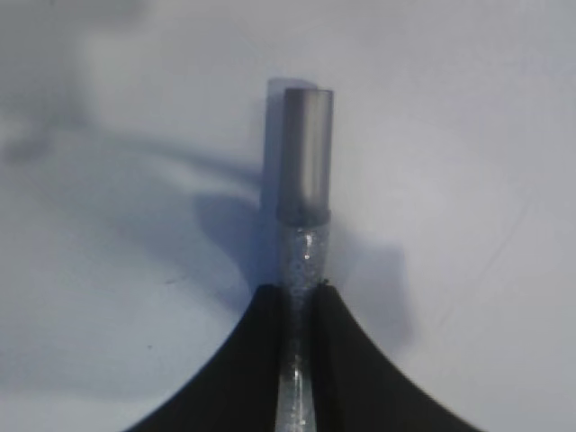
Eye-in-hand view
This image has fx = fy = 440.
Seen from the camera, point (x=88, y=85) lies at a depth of 103mm.
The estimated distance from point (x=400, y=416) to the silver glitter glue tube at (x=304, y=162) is 64mm.
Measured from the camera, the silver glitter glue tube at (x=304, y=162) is 111mm away.
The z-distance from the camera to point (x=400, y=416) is 64mm.
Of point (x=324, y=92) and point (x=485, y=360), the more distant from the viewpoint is point (x=485, y=360).
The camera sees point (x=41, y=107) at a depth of 104mm.
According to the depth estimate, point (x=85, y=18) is 100mm from the camera.
